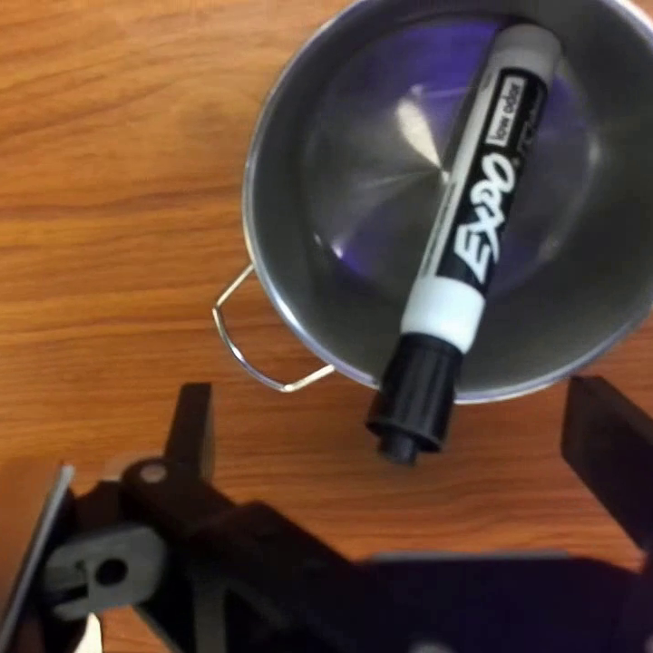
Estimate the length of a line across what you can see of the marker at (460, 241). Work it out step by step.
Physical size ≈ 1.7 cm
Edge pixels: (432, 232), (499, 255)
Size in pixels = √((499 - 432)² + (255 - 232)²) = 71 px
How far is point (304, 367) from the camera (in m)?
0.245
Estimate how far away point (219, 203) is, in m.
0.232
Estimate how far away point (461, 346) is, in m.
0.157
